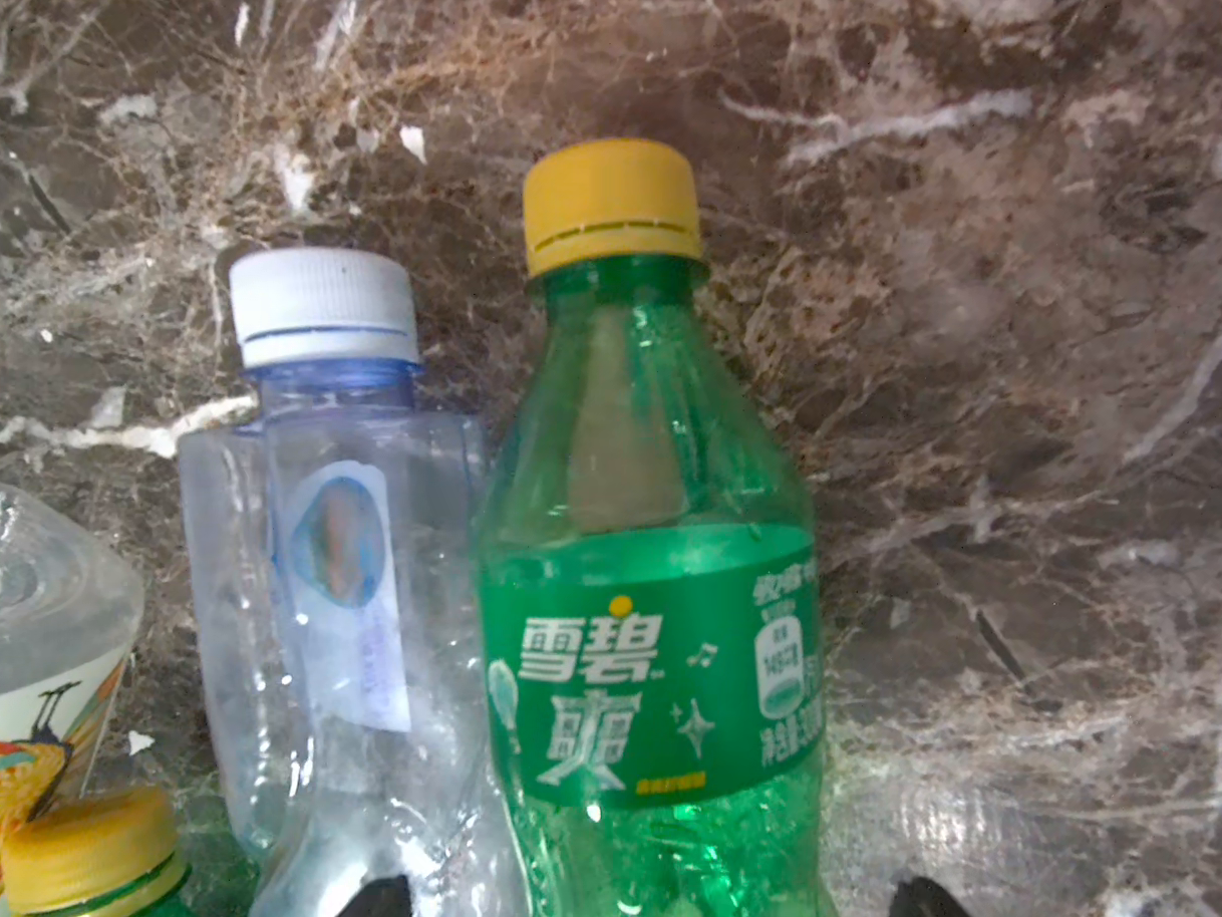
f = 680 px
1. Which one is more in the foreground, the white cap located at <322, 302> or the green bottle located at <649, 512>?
The green bottle.
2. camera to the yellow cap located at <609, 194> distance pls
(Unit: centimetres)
10.6cm.
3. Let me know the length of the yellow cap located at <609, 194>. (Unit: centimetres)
2.8cm.
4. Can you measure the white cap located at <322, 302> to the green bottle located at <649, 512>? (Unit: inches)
2.8in.
